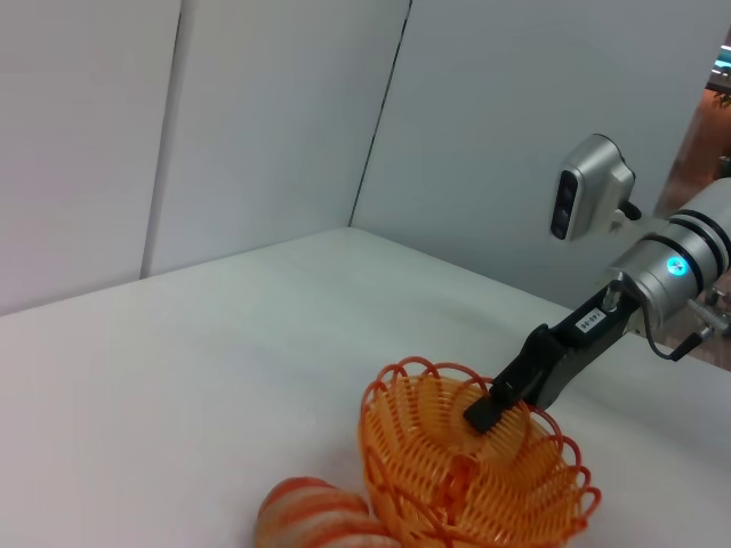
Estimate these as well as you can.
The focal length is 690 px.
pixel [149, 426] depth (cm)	40.2
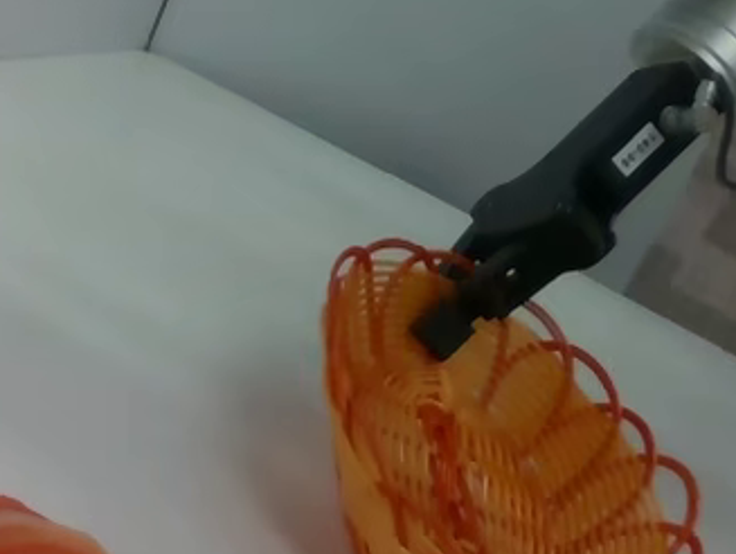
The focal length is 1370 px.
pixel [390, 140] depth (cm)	91.0
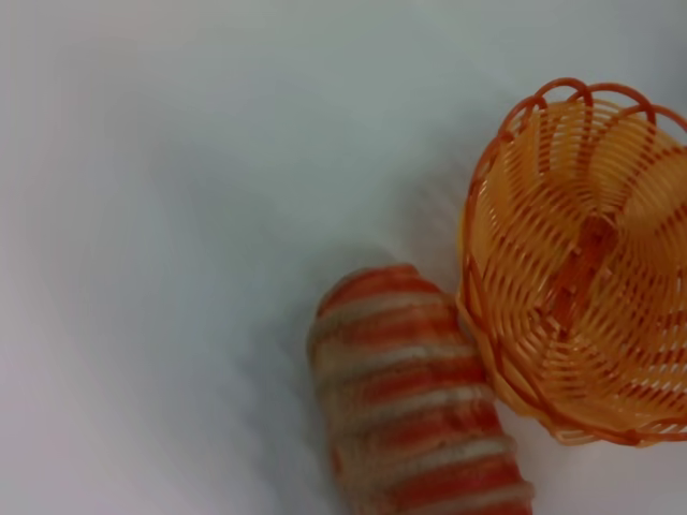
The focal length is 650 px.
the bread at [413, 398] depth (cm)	21.0
